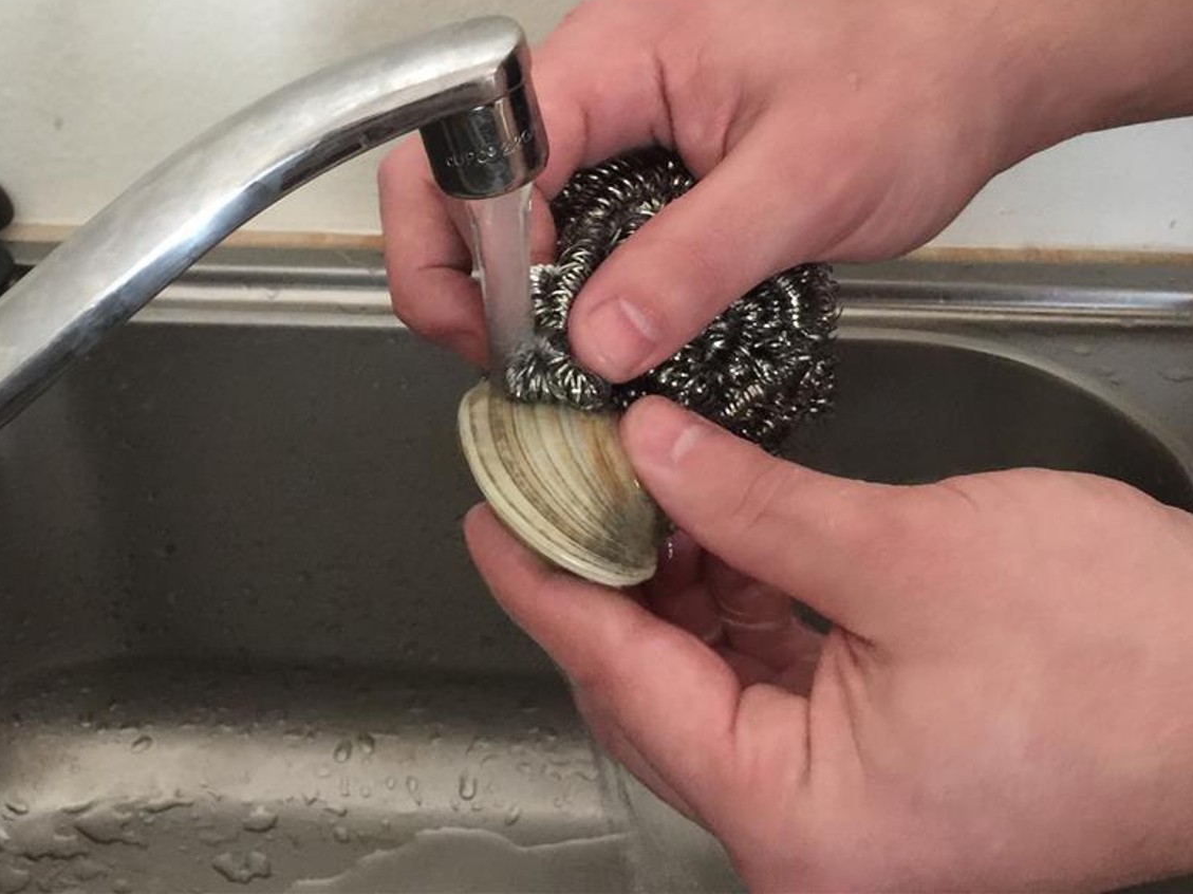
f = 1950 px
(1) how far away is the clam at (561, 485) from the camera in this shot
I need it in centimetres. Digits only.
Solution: 45.1
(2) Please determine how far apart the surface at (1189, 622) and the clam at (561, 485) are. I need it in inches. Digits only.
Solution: 5.5
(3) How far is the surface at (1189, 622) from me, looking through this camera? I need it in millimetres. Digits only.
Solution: 406
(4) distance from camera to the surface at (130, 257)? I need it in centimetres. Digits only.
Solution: 36.6
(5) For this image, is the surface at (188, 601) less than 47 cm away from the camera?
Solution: No.
